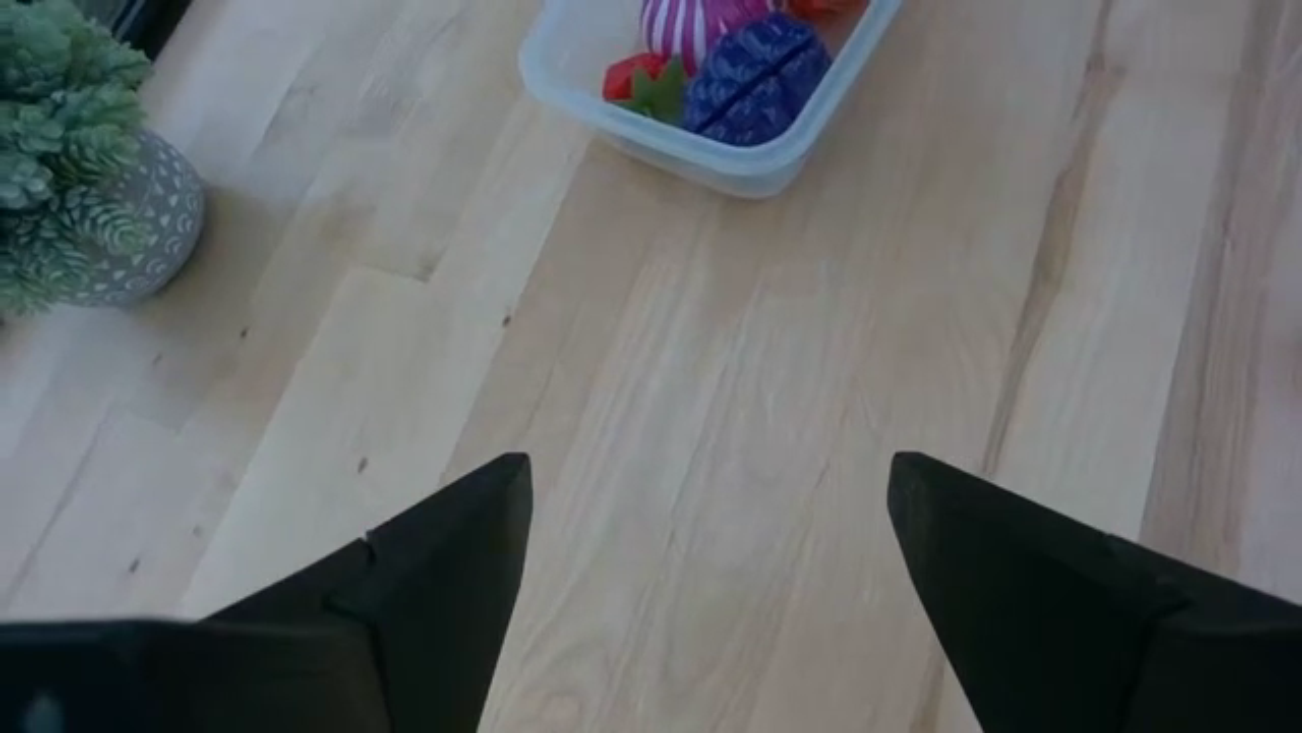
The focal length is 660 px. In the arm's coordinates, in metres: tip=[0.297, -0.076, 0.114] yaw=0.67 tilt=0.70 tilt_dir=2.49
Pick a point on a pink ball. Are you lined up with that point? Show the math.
Pink ball: at (688, 31)
Going straight down, the gripper lands at: (760, 542)
Offset right in the image ≈ -0.015 m
Offset up in the image ≈ 0.188 m
Image right, in the arm's axes = (cos(yaw), sin(yaw)) = (cos(0.67), sin(0.67)) = (0.784, 0.621)
Image up, in the arm's axes = (-sin(yaw), cos(yaw)) = (-0.621, 0.784)
Move = offset right × image right + offset up × image up = -0.015 × (0.784, 0.621) + 0.188 × (-0.621, 0.784) = (-0.129, 0.138) m
New position = tip + move = (0.297, -0.076) + (-0.129, 0.138) = (0.168, 0.062) m
Length of the move = √((-0.129)² + 0.138²) = 0.189 m
Lined up (within 0.02 m)? 0.189 ≥ 0.02, so no
